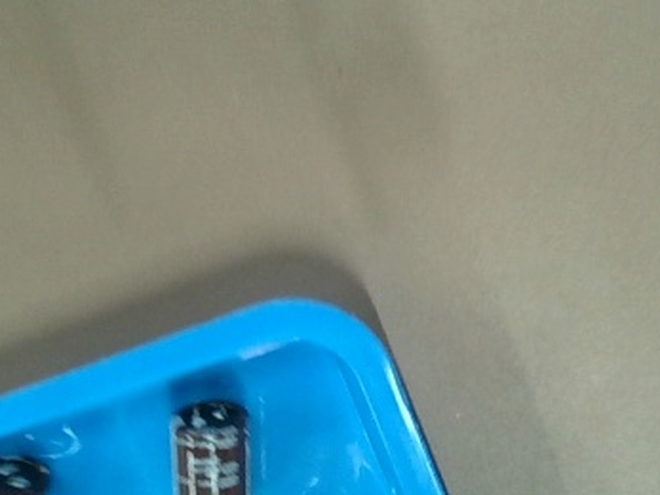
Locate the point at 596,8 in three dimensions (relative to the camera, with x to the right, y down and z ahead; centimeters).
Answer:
(9.1, -8.2, 25.4)

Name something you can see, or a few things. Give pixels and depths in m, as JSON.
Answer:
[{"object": "tray", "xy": [284, 320], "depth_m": 0.253}]

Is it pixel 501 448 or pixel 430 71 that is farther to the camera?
pixel 501 448

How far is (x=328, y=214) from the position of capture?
278 mm

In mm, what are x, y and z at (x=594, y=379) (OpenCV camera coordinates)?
(102, 51, 282)

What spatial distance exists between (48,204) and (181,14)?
0.090 m

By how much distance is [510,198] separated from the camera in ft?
0.888

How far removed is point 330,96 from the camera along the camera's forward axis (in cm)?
26.9

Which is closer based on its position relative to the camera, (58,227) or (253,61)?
(253,61)

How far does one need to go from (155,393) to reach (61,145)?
4.10 inches

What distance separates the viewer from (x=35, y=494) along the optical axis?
0.292m

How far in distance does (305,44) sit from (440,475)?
175mm

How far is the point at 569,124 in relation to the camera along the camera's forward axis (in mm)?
263

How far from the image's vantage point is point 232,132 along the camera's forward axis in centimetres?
27.5

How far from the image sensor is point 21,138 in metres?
0.283

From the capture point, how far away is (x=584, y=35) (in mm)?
256

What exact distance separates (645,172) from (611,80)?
35 mm
